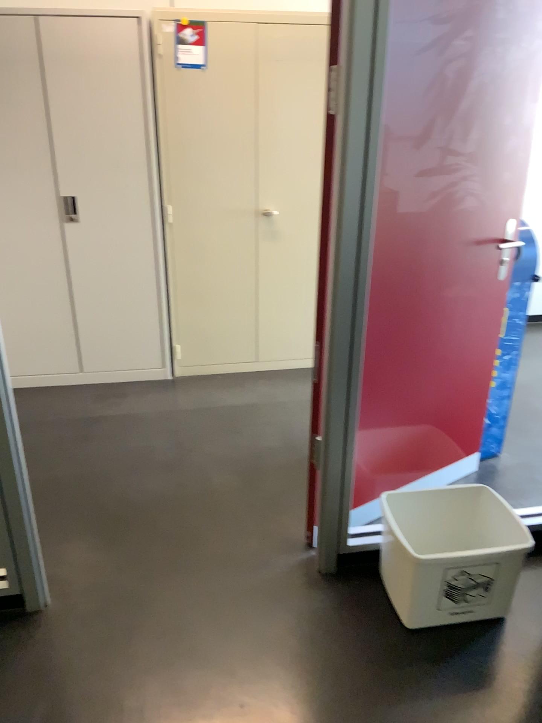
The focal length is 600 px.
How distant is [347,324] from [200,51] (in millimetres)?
1875

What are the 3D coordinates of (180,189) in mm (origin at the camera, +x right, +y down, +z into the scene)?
(-470, -866, 3180)

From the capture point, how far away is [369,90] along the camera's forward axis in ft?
5.59

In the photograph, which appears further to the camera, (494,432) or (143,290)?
(143,290)

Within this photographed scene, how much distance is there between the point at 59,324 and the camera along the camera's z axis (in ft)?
10.9

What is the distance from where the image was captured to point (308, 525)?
2.20 metres

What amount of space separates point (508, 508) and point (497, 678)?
0.60 meters

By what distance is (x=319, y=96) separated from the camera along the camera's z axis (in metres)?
3.15

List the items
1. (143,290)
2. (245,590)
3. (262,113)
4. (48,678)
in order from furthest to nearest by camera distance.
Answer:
1. (143,290)
2. (262,113)
3. (245,590)
4. (48,678)

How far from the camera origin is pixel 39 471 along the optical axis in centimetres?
265

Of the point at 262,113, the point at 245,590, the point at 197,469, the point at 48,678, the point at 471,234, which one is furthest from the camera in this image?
the point at 262,113

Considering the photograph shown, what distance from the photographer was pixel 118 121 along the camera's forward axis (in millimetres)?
2971

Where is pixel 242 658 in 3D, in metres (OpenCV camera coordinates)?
(-0.08, 0.90, 1.79)

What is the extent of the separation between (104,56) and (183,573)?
2344mm

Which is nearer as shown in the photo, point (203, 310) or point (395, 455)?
point (395, 455)

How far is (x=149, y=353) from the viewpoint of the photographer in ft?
11.5

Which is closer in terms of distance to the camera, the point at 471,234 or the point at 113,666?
the point at 113,666

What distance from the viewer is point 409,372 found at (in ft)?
7.45

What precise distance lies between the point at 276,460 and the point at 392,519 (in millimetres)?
793

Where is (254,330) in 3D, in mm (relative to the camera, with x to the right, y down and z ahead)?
(-94, -138, 3586)

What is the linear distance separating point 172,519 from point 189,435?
2.13ft

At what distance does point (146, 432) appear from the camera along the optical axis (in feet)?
9.77

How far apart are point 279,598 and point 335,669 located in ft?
1.01
